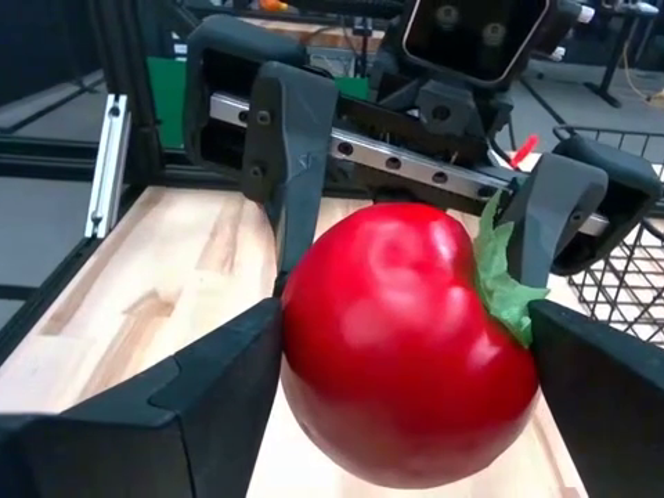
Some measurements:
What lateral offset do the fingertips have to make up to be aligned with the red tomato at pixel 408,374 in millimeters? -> left 4 millimetres
